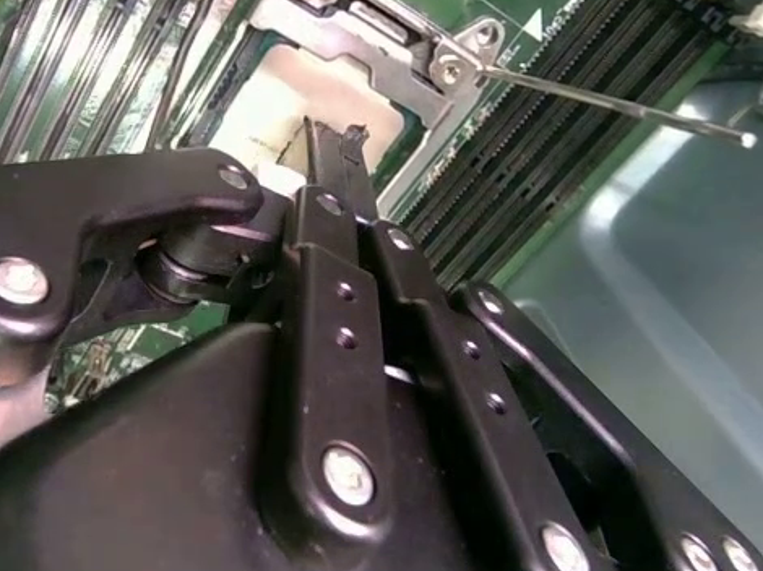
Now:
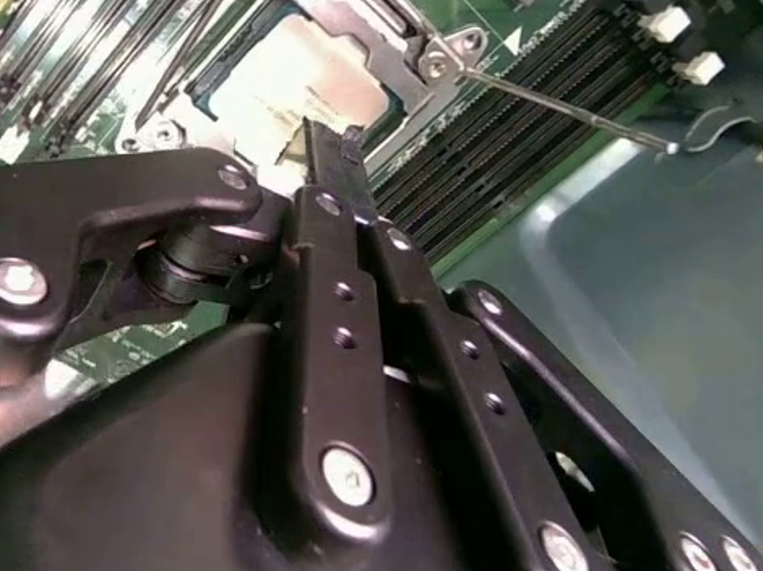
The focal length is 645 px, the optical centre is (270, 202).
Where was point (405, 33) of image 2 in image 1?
[407, 41]
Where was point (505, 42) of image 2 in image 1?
[526, 29]
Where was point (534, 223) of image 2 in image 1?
[594, 219]
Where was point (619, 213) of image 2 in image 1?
[692, 197]
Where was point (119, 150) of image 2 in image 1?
hidden
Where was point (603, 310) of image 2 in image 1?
[691, 317]
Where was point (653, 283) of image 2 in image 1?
[748, 279]
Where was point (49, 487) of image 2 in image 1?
on the gripper
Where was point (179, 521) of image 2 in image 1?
on the gripper
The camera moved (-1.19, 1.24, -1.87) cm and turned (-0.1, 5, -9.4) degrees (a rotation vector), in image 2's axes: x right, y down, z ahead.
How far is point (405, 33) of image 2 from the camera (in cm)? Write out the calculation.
Same point in image 1: (407, 41)
Lens distortion: small
With the camera's turn undone = (407, 41) rotated by (0.1, -5, 9.4) degrees = (373, 62)
Parallax in x = 373 - 405 = -32 px
Pixels from centre = 373 - 270 = 103 px
Depth = (focal length · move right - pixels from centre · move ahead) / parallax = (645 · (-1.19) - 103 · (-1.87)) / (-32) = (-767.55 - (-192.61)) / (-32) = -574.94 / (-32) = 18.0 cm
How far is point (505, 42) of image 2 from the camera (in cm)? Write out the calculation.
Same point in image 1: (526, 29)
Lens distortion: small
With the camera's turn undone = (526, 29) rotated by (0.1, -5, 9.4) degrees = (487, 72)
Parallax in y = 72 - 42 = 30 px
Pixels from centre = 72 - 202 = -130 px
Depth = (focal length · move down - pixels from centre · move ahead) / parallax = (645 · 1.24 - (-130) · (-1.87)) / 30 = (799.8 - 243.1) / 30 = 556.7 / 30 = 18.6 cm
